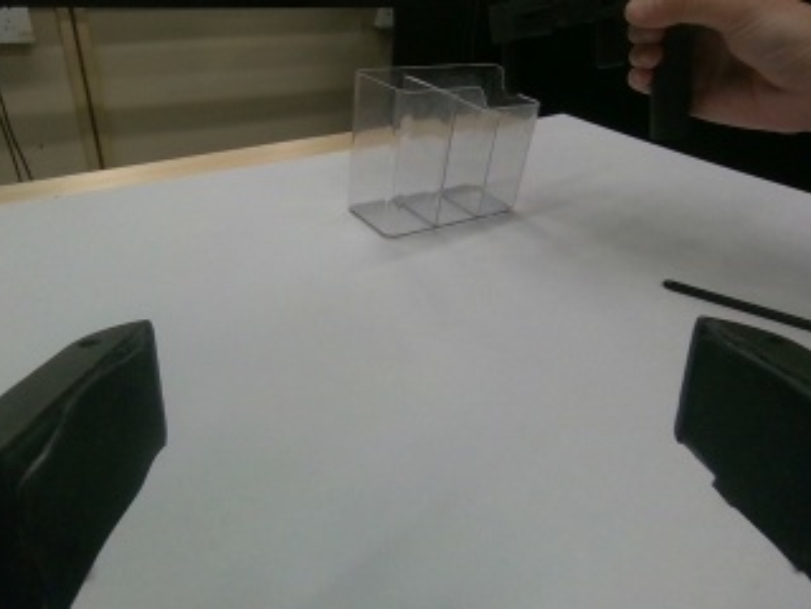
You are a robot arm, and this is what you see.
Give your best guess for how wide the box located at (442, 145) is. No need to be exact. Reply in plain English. The box located at (442, 145): about 13 centimetres.
